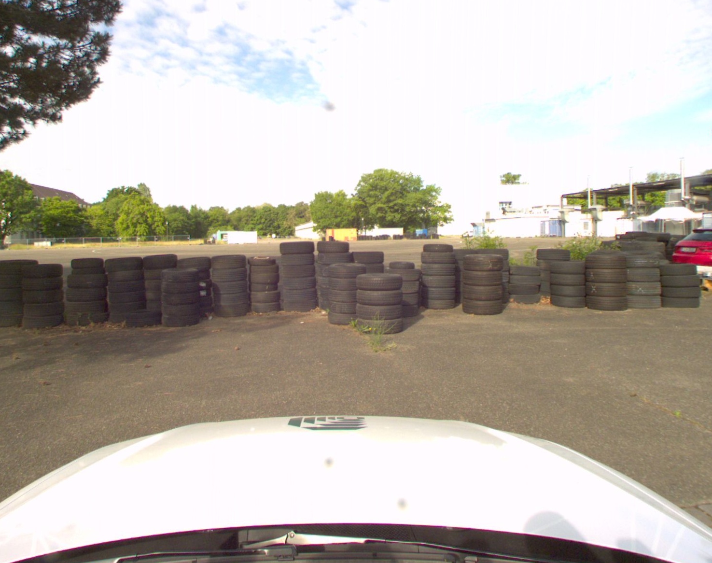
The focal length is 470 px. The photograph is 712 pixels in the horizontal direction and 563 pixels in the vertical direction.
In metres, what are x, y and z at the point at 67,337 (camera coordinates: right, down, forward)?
(-4.51, 0.86, 7.04)

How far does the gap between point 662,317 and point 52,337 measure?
32.3 ft

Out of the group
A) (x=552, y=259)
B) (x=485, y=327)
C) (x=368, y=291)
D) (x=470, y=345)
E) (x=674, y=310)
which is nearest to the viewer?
(x=470, y=345)

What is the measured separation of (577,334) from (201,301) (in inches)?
239

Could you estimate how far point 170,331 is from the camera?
7371 millimetres

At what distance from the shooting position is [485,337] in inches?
262

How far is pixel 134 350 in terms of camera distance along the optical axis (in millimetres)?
6127

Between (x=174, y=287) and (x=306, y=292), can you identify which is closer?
(x=174, y=287)

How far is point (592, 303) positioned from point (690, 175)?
59.3 metres

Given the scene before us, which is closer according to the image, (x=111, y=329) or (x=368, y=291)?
(x=368, y=291)

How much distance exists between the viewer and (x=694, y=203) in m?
57.7

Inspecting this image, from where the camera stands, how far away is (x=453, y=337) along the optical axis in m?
6.58

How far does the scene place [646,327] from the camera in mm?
7449

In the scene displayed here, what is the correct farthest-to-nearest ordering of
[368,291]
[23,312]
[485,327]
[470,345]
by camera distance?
[23,312] > [485,327] > [368,291] > [470,345]

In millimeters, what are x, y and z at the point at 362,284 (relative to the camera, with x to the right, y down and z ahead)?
(54, 31, 6810)

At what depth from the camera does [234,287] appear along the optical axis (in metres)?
8.44

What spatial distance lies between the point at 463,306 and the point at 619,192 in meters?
75.1

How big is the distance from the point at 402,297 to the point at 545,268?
3750 millimetres

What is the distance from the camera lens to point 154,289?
837 cm

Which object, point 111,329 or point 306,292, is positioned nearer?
point 111,329

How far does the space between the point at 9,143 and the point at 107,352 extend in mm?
7197

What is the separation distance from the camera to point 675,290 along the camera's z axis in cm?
929

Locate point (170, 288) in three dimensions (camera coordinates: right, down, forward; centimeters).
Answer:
(-311, 11, 757)
